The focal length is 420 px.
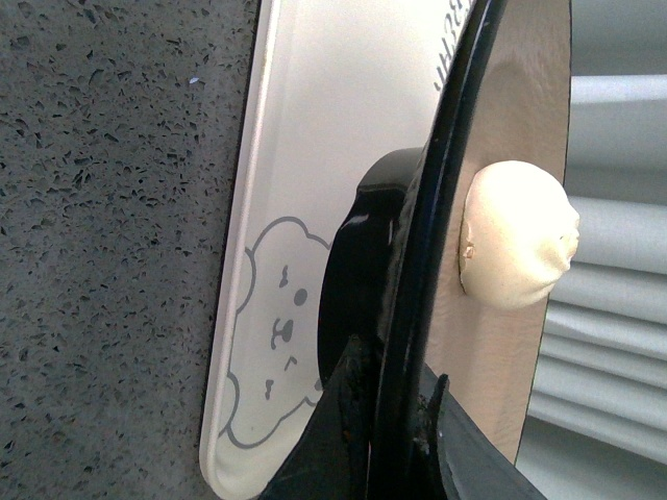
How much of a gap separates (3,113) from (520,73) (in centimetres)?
15.9

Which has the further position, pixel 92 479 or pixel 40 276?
pixel 92 479

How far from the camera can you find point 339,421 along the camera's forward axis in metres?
0.069

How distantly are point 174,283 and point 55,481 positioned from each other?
0.070m

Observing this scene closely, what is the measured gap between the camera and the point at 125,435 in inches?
5.68

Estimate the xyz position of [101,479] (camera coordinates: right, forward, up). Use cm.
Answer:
(-7.9, 13.9, -7.6)

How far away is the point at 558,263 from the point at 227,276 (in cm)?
12.0

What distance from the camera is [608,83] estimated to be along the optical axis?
347 mm

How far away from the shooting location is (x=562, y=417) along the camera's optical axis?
14.48 inches

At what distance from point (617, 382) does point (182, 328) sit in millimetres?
360

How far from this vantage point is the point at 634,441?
336 millimetres

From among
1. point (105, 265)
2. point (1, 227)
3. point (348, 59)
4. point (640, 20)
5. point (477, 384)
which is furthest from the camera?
point (640, 20)

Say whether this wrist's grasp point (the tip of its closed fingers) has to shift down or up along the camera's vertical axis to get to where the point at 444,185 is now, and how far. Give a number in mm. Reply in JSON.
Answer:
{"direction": "up", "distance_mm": 33}

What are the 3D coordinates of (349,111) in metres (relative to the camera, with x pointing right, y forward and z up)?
(0.008, 0.221, 0.076)

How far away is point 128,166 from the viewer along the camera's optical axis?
12.9cm

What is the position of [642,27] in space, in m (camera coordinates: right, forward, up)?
(0.268, 0.358, 0.198)

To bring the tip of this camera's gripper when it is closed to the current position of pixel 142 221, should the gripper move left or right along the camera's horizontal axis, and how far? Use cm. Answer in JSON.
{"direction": "left", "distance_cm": 7.1}

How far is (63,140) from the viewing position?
11.2cm

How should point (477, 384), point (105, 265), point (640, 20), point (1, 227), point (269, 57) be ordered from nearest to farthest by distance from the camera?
point (1, 227) → point (105, 265) → point (269, 57) → point (477, 384) → point (640, 20)

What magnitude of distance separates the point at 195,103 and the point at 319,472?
0.129m

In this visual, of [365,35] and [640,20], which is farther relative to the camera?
[640,20]

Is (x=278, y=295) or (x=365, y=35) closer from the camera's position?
(x=278, y=295)

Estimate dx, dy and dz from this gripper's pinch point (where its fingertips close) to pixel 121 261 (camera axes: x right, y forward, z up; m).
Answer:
(-0.076, 0.032, 0.020)

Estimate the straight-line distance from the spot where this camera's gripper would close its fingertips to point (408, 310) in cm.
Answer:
3.9

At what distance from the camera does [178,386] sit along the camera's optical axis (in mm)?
160

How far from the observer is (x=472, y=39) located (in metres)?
0.065

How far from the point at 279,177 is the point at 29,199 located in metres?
0.094
